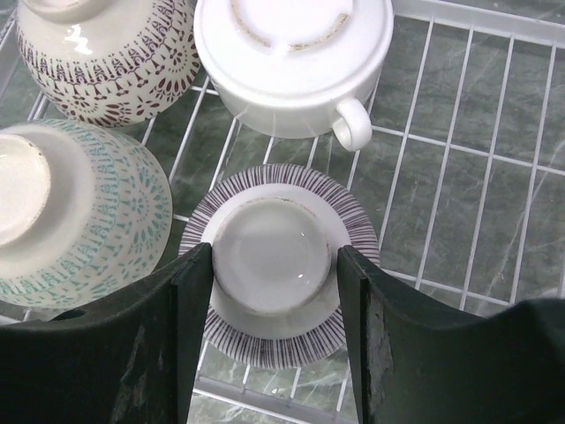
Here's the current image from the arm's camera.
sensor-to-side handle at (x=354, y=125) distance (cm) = 18.0
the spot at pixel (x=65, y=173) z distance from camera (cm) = 15.7
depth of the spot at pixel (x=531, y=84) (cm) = 26.5
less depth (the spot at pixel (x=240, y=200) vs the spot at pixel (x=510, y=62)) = spot at pixel (x=240, y=200)
